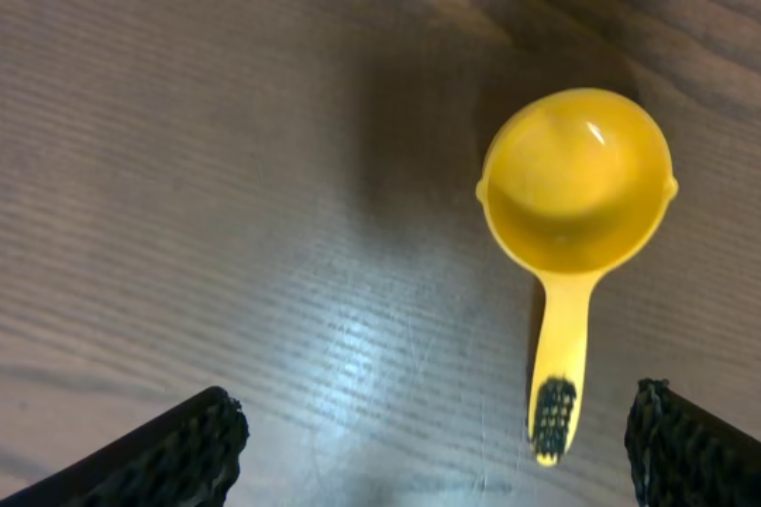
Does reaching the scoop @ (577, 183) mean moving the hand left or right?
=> Right
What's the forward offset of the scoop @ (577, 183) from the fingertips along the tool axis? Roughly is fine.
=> Approximately 11 cm
